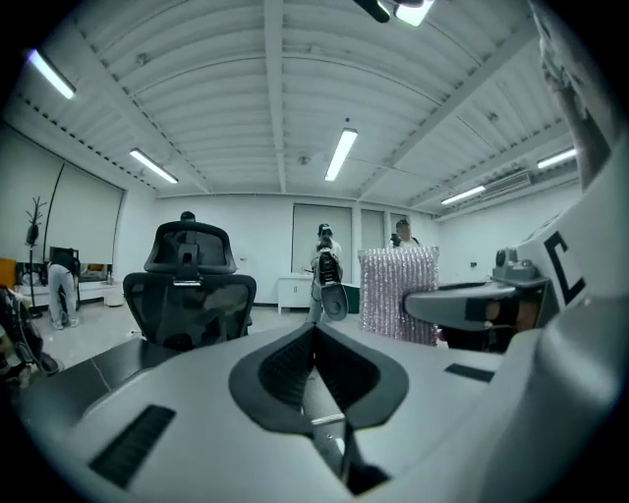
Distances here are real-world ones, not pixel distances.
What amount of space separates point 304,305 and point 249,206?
256.3 centimetres

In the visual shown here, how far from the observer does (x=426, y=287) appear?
127 mm

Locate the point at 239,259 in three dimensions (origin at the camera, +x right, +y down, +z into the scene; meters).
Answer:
(-1.646, 0.231, 3.150)

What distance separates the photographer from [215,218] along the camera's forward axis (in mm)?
3127

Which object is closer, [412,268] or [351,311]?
[412,268]

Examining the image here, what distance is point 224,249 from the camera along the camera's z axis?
21.33 inches

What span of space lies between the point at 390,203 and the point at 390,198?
0.148 m

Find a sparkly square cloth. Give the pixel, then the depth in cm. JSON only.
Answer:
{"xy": [398, 291], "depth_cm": 13.7}

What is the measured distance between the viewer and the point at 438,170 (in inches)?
85.75

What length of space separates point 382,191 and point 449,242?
2.853m

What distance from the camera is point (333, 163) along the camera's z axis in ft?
6.649

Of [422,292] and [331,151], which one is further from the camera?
[331,151]

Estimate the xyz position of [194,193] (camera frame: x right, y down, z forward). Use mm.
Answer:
(-2887, -1389, 2936)

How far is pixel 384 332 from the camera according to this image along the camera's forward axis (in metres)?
0.134

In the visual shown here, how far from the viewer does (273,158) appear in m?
2.332

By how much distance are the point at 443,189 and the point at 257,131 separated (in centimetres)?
398.5

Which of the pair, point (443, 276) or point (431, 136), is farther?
point (443, 276)

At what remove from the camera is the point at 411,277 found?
0.442 ft
